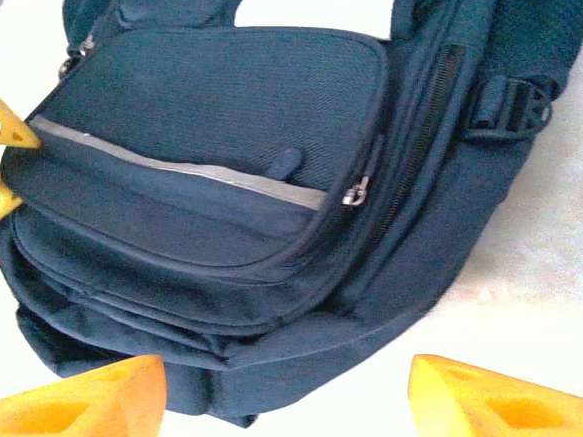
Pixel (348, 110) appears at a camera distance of 198 millimeters.
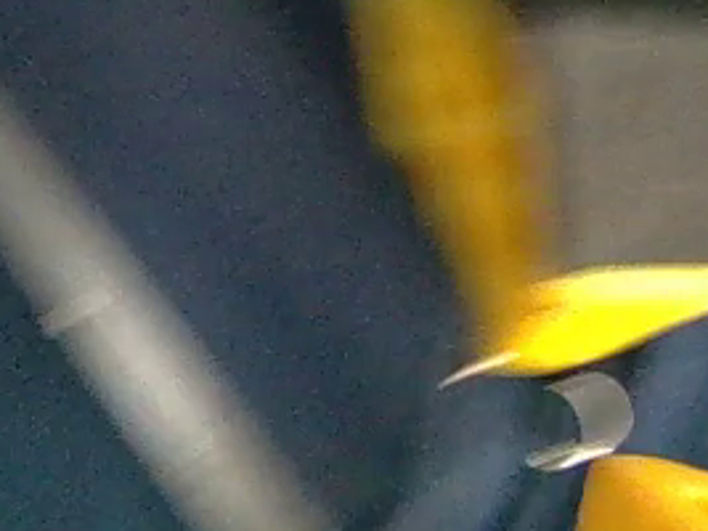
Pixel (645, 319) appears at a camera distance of 145 millimeters.
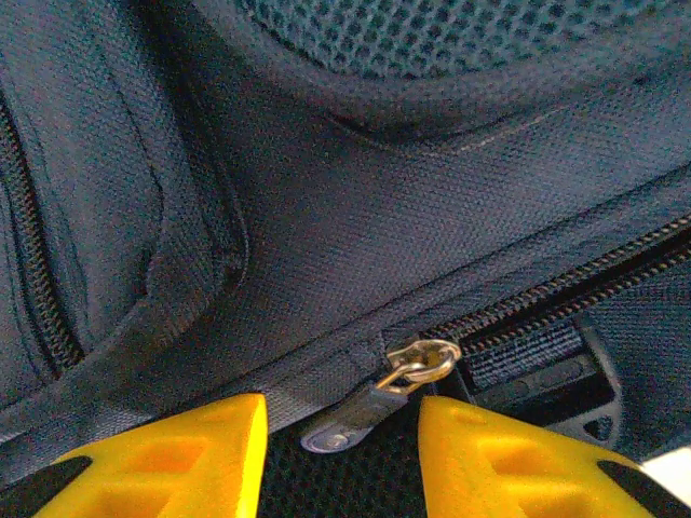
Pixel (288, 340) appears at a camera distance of 89 millimeters.
